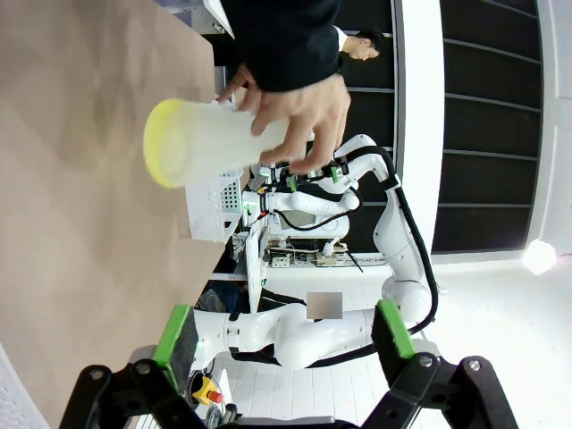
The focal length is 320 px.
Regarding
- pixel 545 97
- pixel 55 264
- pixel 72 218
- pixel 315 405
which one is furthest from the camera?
pixel 545 97

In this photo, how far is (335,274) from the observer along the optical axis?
4.790 m

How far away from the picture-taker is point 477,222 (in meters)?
4.749

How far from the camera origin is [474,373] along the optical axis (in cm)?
8.8

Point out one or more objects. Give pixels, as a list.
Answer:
- flask [210,143]

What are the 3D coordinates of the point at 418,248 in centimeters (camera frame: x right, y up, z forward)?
(34.5, -7.4, 78.4)

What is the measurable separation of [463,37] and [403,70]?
3.788 ft

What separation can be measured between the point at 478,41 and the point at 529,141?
1.908m

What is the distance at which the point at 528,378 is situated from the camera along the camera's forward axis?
2.491 meters

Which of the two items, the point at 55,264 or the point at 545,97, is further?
the point at 545,97

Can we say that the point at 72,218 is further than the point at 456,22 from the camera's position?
No

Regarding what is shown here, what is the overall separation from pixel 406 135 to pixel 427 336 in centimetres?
259.6

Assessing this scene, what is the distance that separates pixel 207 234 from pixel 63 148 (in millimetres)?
403

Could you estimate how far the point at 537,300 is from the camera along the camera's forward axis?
3.675 m

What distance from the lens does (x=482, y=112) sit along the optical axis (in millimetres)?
4025

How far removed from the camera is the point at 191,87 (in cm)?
64.2

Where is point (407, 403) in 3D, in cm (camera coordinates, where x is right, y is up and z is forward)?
(3.6, -5.4, 8.0)

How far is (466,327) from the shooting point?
3461 mm
